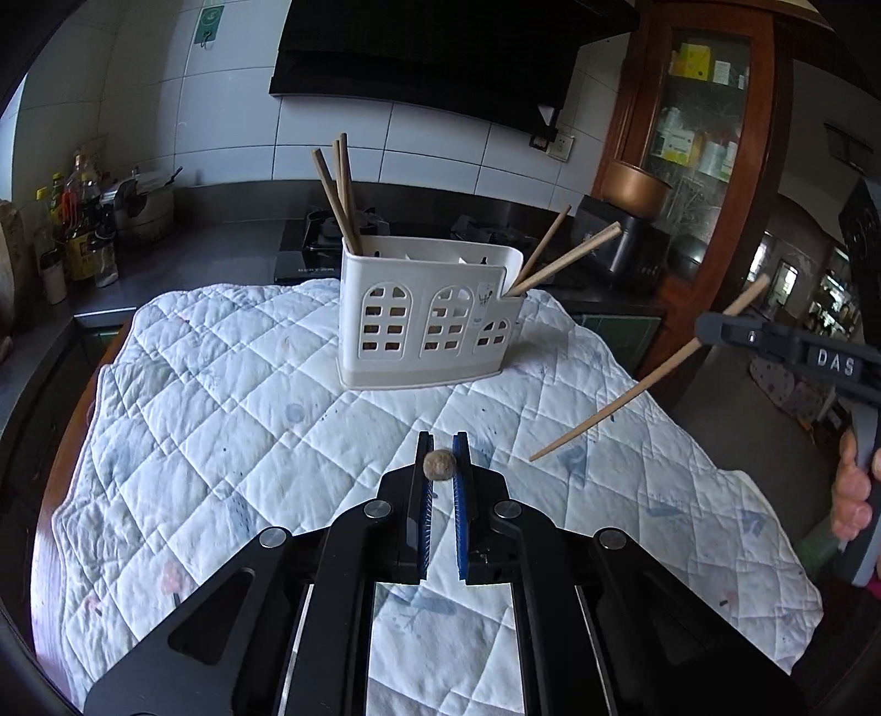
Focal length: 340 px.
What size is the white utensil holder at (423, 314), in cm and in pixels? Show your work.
True size ≈ 15.8 cm
Edge pixels: (428, 386), (434, 239)
Size in pixels = sqrt((434 - 428)^2 + (386 - 239)^2) = 147 px
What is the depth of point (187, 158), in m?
0.644
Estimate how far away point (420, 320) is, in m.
0.318
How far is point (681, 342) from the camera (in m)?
0.939
